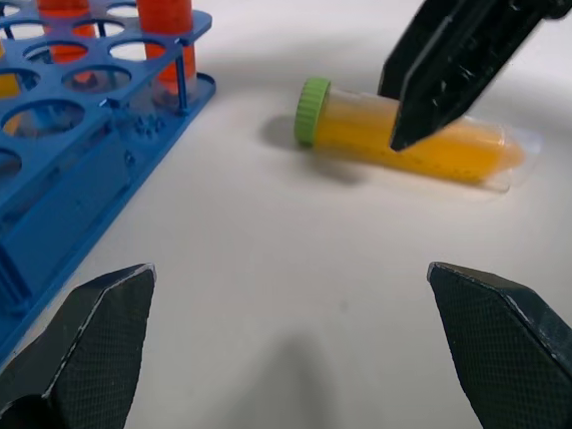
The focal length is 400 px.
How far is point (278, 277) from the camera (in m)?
0.154
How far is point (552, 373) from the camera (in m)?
0.060
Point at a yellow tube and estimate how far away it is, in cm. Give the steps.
Pixel: (352, 124)
Edges: (299, 108), (515, 166)
Size in pixels = sqrt((515 - 299)^2 + (166 - 108)^2) = 224 px
Actual size ≈ 10.9 cm
Distance = focal length * actual size / size in pixels = 400 * 10.9 / 224 = 19.5 cm
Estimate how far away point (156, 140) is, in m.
0.210
